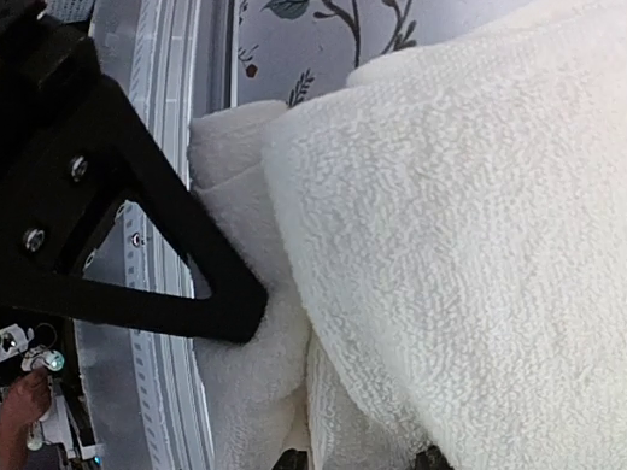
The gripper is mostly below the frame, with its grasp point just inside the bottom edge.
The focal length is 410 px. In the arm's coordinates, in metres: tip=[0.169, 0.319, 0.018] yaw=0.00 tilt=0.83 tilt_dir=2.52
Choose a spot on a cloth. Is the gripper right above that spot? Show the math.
Cloth: pixel (252, 381)
Going straight down, the gripper lands at: (368, 461)
Error right in the picture ≈ -0.027 m
Error up in the picture ≈ 0.019 m
Picture right, in the arm's axes = (cos(yaw), sin(yaw)) = (cos(0.00), sin(0.00)) = (1.000, 0.000)
Picture up, in the arm's axes = (-sin(yaw), cos(yaw)) = (0.000, 1.000)
Move = error right × picture right + error up × picture up = -0.027 × (1.000, 0.000) + 0.019 × (0.000, 1.000) = (-0.027, 0.019) m
Target = tip + move = (0.169, 0.319) + (-0.027, 0.019) = (0.142, 0.338) m
Length of the move = √((-0.027)² + 0.019²) = 0.033 m
Lined up (within 0.02 m)? 0.033 ≥ 0.02, so no
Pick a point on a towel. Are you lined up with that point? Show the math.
Towel: pixel (509, 209)
Going straight down, the gripper lands at: (368, 461)
Error right in the picture ≈ 0.035 m
Error up in the picture ≈ 0.060 m
Picture right, in the arm's axes = (cos(yaw), sin(yaw)) = (cos(0.00), sin(0.00)) = (1.000, 0.000)
Picture up, in the arm's axes = (-sin(yaw), cos(yaw)) = (0.000, 1.000)
Move = error right × picture right + error up × picture up = 0.035 × (1.000, 0.000) + 0.060 × (0.000, 1.000) = (0.035, 0.060) m
Target = tip + move = (0.169, 0.319) + (0.035, 0.060) = (0.204, 0.379) m
Length of the move = √(0.035² + 0.060²) = 0.069 m
Lined up (within 0.02 m)? 0.069 ≥ 0.02, so no
